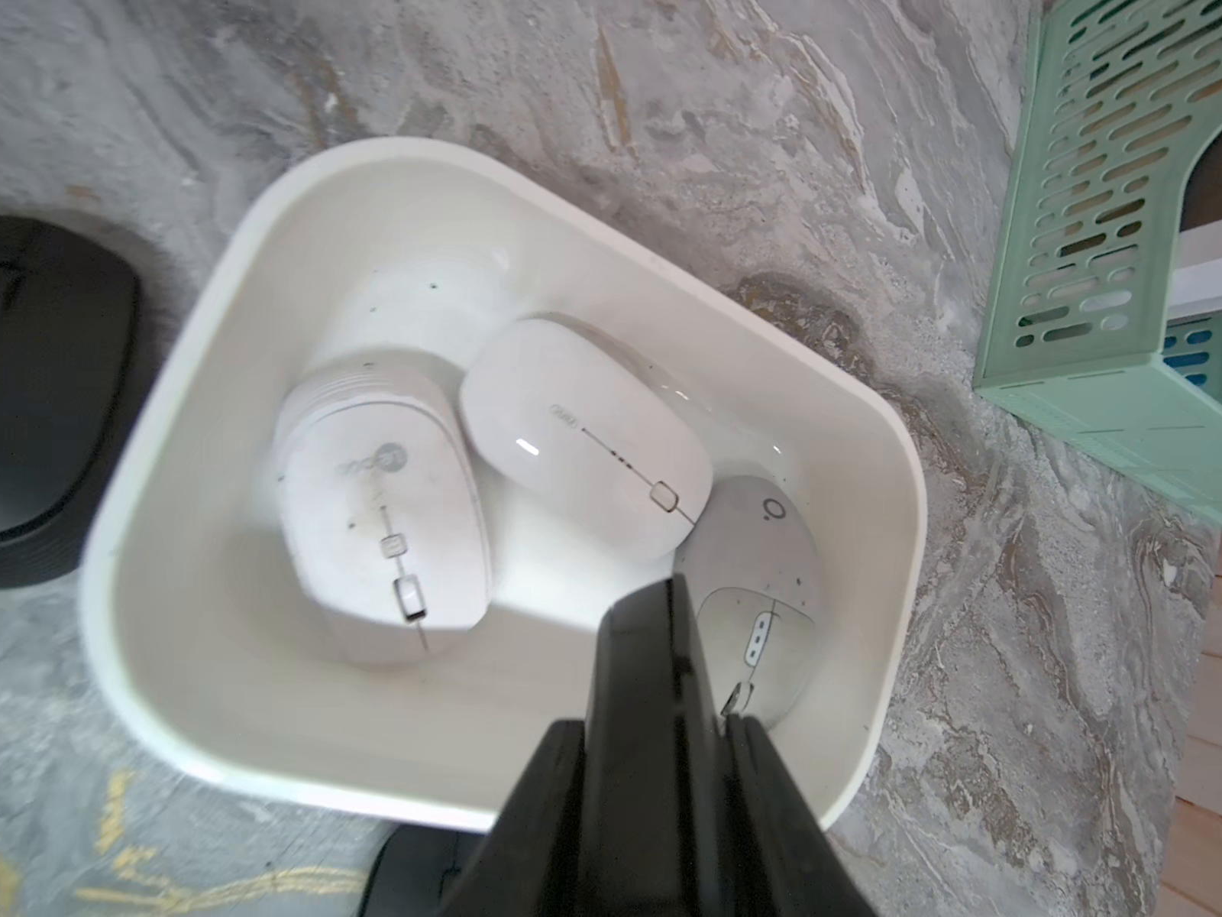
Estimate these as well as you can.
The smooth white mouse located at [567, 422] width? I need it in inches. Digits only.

2.3

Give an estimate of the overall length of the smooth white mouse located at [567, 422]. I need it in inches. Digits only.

4.3

